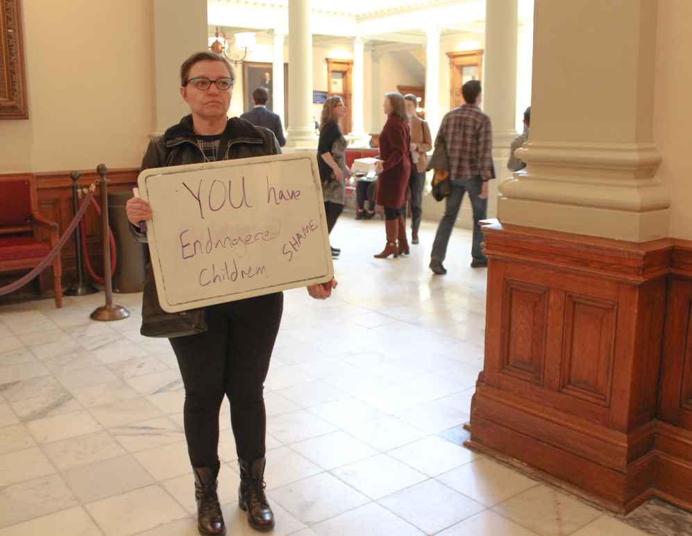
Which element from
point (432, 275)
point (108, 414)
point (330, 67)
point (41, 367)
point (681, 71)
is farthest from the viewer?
point (330, 67)

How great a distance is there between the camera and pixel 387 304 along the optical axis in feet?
18.4

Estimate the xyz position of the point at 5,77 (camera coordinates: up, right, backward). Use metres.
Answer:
(1.44, -2.57, -5.78)

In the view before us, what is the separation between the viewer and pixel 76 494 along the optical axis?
2812 millimetres

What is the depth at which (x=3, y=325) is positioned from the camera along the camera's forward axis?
5.18m

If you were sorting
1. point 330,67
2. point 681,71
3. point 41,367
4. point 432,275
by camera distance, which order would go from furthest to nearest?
1. point 330,67
2. point 432,275
3. point 41,367
4. point 681,71

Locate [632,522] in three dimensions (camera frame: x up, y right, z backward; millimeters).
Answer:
(-867, 977, -2605)

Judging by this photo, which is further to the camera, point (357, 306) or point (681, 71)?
point (357, 306)

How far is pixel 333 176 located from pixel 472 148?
119 centimetres

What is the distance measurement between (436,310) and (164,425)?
2522 millimetres

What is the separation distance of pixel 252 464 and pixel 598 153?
5.35 ft

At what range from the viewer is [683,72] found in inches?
104

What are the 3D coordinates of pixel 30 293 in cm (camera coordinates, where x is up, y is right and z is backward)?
(-20, -251, -606)

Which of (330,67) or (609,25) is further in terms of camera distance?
(330,67)

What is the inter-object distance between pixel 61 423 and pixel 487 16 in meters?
6.73

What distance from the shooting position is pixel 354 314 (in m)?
5.36

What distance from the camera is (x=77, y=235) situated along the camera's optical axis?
6105mm

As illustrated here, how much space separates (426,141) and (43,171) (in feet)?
12.8

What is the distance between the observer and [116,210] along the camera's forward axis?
611 cm

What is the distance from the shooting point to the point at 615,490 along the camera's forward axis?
8.80ft

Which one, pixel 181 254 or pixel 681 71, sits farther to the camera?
pixel 681 71

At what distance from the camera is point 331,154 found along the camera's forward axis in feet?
21.1

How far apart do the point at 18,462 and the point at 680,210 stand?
108 inches
